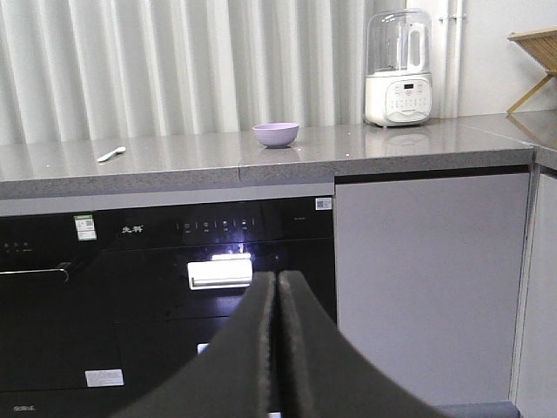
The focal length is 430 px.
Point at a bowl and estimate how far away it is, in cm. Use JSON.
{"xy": [275, 135], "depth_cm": 116.8}
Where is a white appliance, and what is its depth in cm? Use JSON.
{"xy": [399, 76], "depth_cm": 137.4}
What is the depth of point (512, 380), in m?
1.181
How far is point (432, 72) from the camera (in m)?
1.537
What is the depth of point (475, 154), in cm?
99.0
